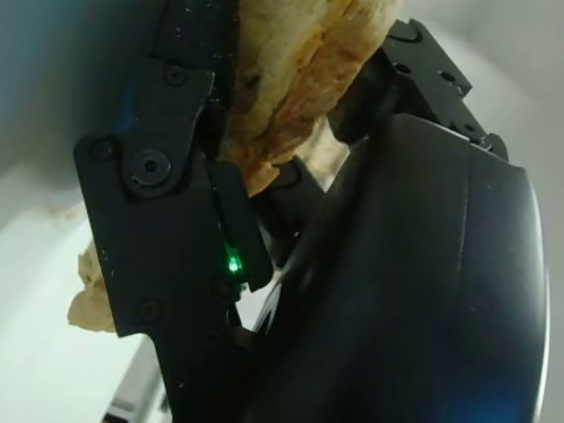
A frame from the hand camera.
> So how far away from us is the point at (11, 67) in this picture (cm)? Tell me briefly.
9.1 centimeters, roughly.
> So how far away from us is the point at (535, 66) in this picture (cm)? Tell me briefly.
275.0 centimeters, roughly.
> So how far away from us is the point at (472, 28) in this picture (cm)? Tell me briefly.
323.4 centimeters, roughly.
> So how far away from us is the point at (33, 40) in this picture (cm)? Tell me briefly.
9.4 centimeters, roughly.
